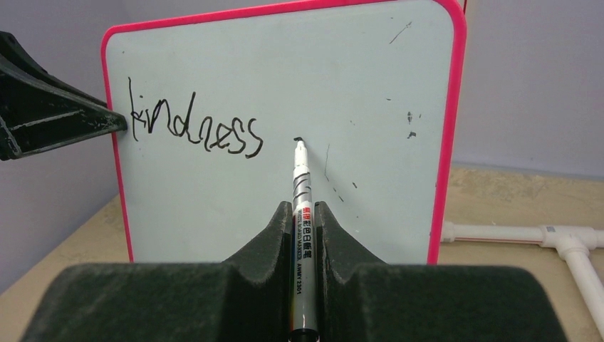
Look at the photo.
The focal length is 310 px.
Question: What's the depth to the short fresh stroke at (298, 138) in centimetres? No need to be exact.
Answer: 21 centimeters.

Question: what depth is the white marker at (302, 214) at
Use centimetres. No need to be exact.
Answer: 14 centimeters.

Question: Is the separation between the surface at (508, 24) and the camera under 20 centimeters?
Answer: No.

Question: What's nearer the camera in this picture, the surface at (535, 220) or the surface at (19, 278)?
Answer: The surface at (535, 220).

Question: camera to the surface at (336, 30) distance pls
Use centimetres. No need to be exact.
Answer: 19 centimeters.

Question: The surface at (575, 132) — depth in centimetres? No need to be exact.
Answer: 54 centimeters.

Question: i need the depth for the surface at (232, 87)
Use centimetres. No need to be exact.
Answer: 23 centimeters.

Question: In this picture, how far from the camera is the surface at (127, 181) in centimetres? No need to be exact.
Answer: 30 centimeters.

